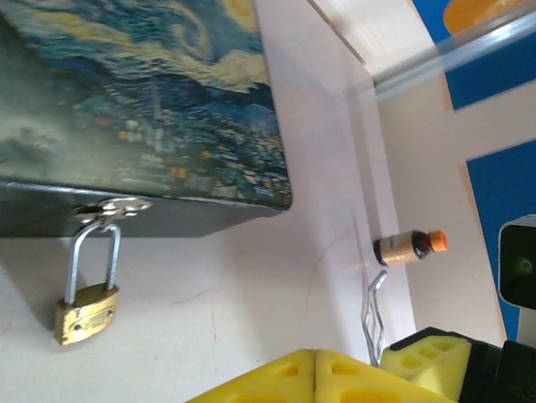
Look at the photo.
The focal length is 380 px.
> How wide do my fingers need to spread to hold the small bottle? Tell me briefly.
Just about 42 mm.
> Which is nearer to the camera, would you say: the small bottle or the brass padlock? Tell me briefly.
It looks like the brass padlock is nearer.
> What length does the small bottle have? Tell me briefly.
Somewhere around 102 mm.
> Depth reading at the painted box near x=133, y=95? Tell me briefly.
Depth: 175 mm.
